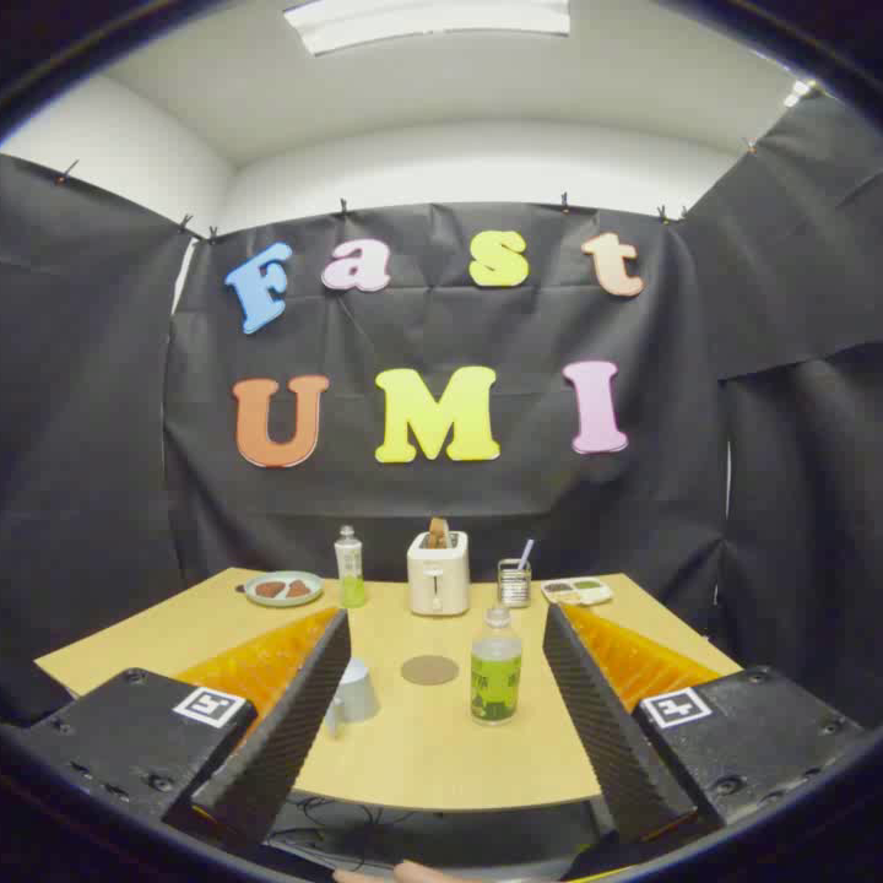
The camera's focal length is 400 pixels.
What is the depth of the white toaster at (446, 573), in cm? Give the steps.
Physical span ≈ 12.6 cm
Edge pixels: (407, 573), (469, 573)
Apparent span = 469 - 407 = 62 px
Depth = focal length × physical span / apparent span = 400 × 12.6 / 62 = 81.3 cm
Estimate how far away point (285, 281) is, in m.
1.133
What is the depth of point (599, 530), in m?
1.043
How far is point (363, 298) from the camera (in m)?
1.125
